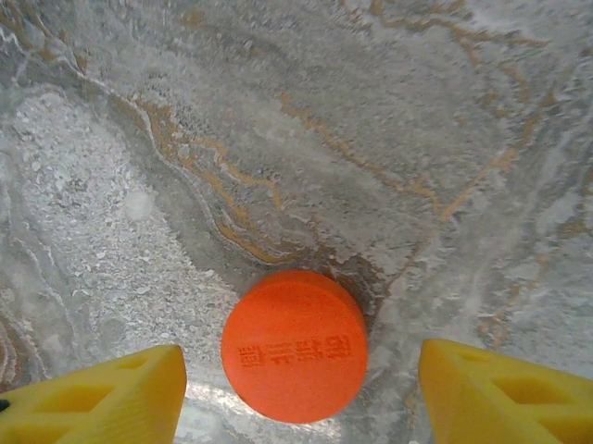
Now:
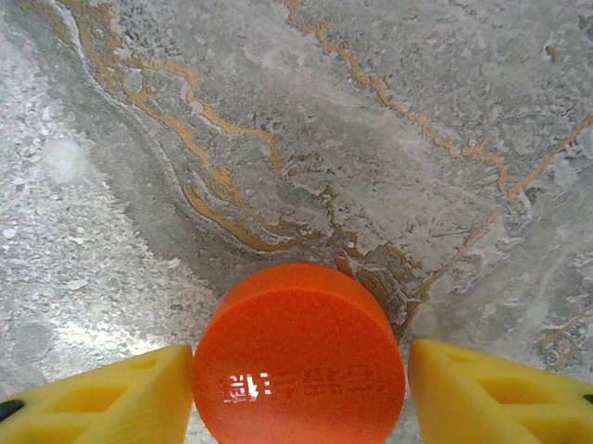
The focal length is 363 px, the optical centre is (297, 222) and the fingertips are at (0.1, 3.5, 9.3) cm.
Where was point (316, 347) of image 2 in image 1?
[304, 325]
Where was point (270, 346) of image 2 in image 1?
[272, 325]
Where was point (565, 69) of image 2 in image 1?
[470, 130]
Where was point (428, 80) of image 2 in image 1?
[377, 141]
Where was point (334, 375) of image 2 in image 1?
[317, 345]
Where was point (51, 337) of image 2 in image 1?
[124, 329]
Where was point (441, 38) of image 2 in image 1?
[383, 115]
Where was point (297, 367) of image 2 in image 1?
[291, 340]
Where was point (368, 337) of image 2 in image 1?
[340, 317]
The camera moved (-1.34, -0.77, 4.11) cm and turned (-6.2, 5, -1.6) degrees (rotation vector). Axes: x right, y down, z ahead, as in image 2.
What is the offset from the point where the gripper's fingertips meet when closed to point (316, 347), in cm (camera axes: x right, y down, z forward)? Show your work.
Match in image 1: (304, 325)
Lens distortion: small
Corrected for the turn = (304, 325) rotated by (6.2, -5, 1.6) degrees = (270, 284)
Disparity in y = 284 - 347 = -63 px
Pixels from centre = 284 - 222 = 62 px
Depth = (focal length * move down - pixels from centre * move ahead) / disparity = (363 * (-0.77) - 62 * 4.11) / (-63) = (-279.51 - 254.82) / (-63) = -534.33 / (-63) = 8.5 cm
Right of the camera = (x - centre x) * depth / focal length = (316 - 297) * 8.5 / 363 = 0.4 cm
Down from the camera = (y - centre y) * depth / focal length = (347 - 222) * 8.5 / 363 = 2.9 cm
Offset = (right, down, depth) - fingertips = (0.4, 2.9, 8.5) - (0.1, 3.5, 9.3) = (0.3, -0.6, -0.8) cm
Between the fingers? yes
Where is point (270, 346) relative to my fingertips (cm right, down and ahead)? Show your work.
Match in image 1: (272, 325)
Lens distortion: small
Corrected for the turn = (272, 325) rotated by (6.2, -5, 1.6) degrees = (239, 283)
Disparity in y = 283 - 346 = -63 px
Pixels from centre = 283 - 222 = 61 px
Depth = (focal length * move down - pixels from centre * move ahead) / disparity = (363 * (-0.77) - 61 * 4.11) / (-63) = (-279.51 - 250.71) / (-63) = -530.22 / (-63) = 8.4 cm
Right of the camera = (x - centre x) * depth / focal length = (270 - 297) * 8.4 / 363 = -0.6 cm
Down from the camera = (y - centre y) * depth / focal length = (346 - 222) * 8.4 / 363 = 2.9 cm
Offset = (right, down, depth) - fingertips = (-0.6, 2.9, 8.4) - (0.1, 3.5, 9.3) = (-0.7, -0.6, -0.9) cm
Between the fingers? yes
